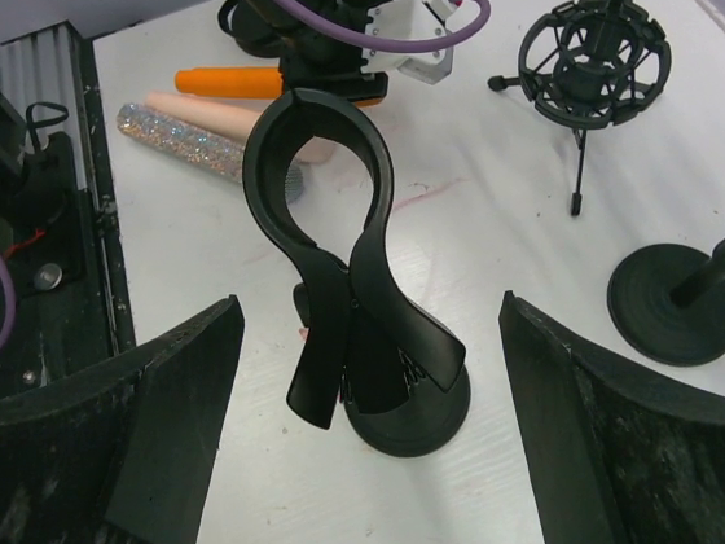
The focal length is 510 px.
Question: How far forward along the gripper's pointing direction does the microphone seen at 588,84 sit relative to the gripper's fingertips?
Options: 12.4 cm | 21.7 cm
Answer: 21.7 cm

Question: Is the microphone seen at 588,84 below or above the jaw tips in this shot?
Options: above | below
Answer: above

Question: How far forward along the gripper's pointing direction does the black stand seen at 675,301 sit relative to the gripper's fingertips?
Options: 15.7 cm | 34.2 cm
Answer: 15.7 cm

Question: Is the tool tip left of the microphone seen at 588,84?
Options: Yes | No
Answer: Yes

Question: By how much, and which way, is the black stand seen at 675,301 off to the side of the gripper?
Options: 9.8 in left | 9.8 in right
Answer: 9.8 in right

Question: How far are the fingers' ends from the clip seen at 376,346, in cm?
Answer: 1.1 cm.

